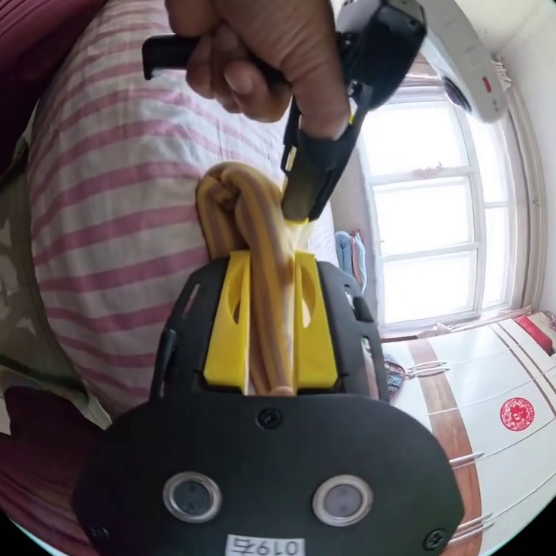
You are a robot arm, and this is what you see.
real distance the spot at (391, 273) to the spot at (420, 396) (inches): 70.2
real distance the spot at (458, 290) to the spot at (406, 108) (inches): 105.2
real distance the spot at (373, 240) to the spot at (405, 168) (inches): 43.5
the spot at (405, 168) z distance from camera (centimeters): 228.6
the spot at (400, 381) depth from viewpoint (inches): 62.7
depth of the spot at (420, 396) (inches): 55.1
